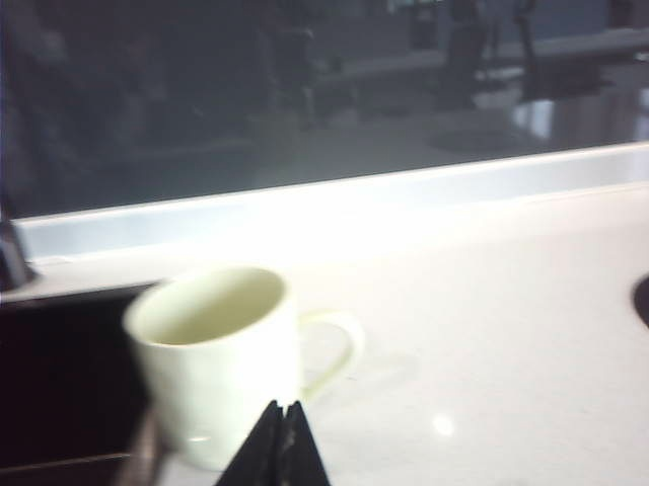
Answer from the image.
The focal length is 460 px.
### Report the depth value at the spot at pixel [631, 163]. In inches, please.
~23.6 inches.

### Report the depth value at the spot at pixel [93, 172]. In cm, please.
~56.7 centimeters.

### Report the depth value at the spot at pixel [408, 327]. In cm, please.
~37.4 centimeters.

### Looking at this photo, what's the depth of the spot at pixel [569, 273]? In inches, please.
~16.7 inches.

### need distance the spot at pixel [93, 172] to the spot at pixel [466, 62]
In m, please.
~0.473 meters.

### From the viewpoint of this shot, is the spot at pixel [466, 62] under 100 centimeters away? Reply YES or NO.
YES.

